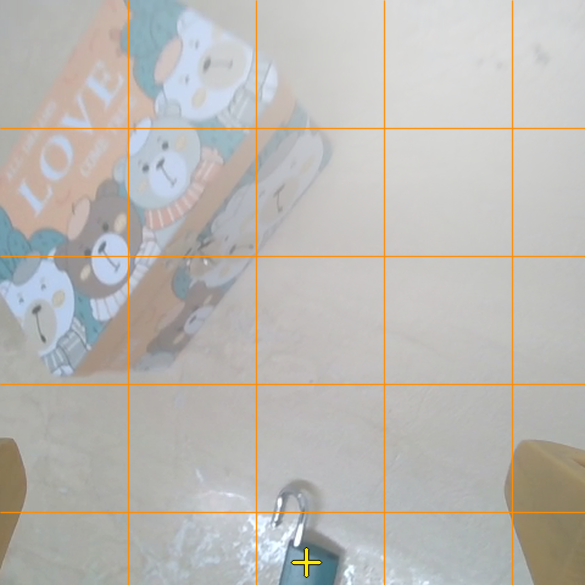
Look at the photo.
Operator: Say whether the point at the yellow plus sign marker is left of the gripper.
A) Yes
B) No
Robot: B) No
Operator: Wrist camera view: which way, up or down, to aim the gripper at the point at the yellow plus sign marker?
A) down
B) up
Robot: A) down
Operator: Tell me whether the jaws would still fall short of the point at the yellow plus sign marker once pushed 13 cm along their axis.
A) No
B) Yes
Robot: A) No
